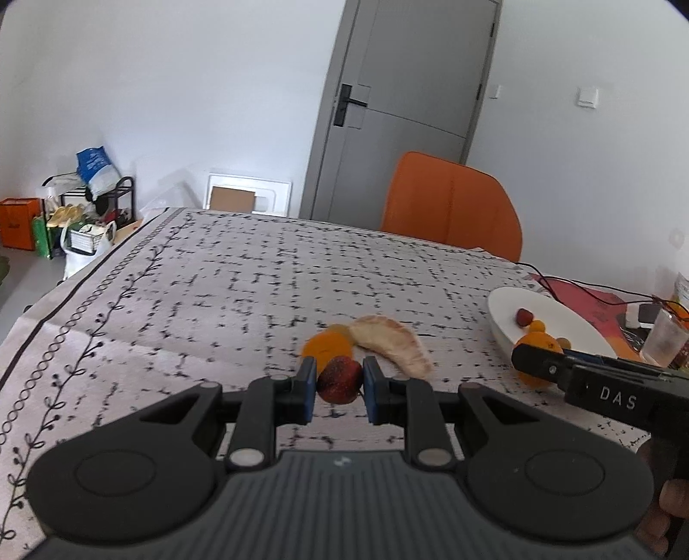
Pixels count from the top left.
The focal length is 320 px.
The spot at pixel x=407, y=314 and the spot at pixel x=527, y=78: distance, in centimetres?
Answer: distance from the spot at pixel x=407, y=314 to the spot at pixel x=527, y=78 is roughly 152.6 cm
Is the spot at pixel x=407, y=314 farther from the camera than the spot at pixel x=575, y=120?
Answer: No
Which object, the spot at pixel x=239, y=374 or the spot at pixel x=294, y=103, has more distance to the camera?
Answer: Comparing how far the spot at pixel x=239, y=374 and the spot at pixel x=294, y=103 are from the camera, the farther is the spot at pixel x=294, y=103.
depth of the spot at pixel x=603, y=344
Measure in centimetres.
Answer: From where the picture was taken, the spot at pixel x=603, y=344 is about 31.6 cm away.
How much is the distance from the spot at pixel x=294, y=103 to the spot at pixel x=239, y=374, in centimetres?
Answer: The spot at pixel x=239, y=374 lies at a distance from the spot at pixel x=294, y=103 of about 159.5 cm.
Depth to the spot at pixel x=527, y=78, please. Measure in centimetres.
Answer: Relative to the camera, the spot at pixel x=527, y=78 sits at a depth of 110.2 cm.
